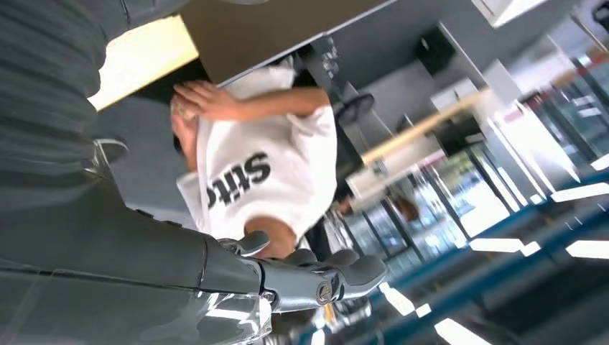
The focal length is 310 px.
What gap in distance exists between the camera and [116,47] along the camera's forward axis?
1.631ft

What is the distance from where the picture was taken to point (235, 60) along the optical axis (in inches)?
13.30

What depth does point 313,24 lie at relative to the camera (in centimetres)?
34.4
